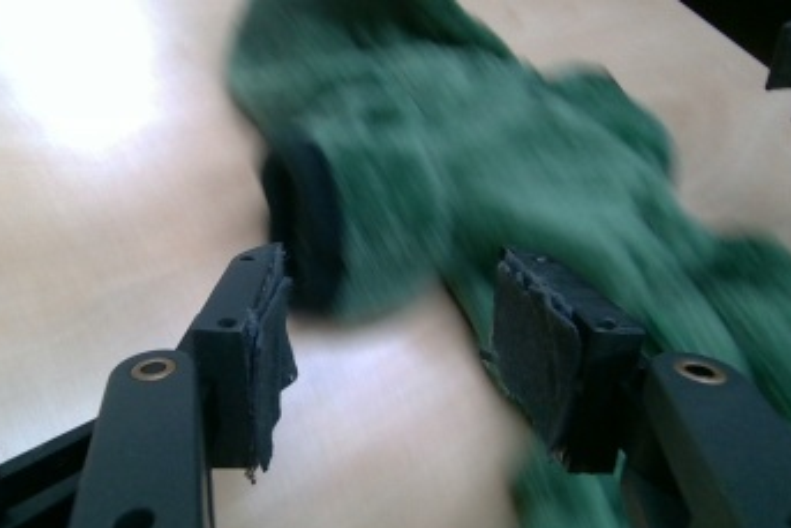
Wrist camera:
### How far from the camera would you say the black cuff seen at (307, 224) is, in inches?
5.3 inches

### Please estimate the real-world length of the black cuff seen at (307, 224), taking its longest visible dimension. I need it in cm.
5.1 centimetres

